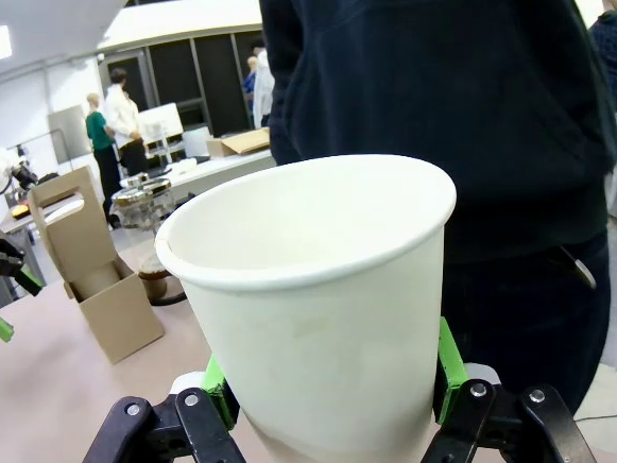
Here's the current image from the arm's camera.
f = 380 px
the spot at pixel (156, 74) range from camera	5.772 meters.
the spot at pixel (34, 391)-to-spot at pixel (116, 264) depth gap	0.132 meters.
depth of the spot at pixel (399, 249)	0.070 meters.
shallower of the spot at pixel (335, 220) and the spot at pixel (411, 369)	The spot at pixel (411, 369).
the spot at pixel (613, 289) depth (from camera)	1.569 meters.
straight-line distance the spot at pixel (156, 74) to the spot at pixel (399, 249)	6.775 meters.
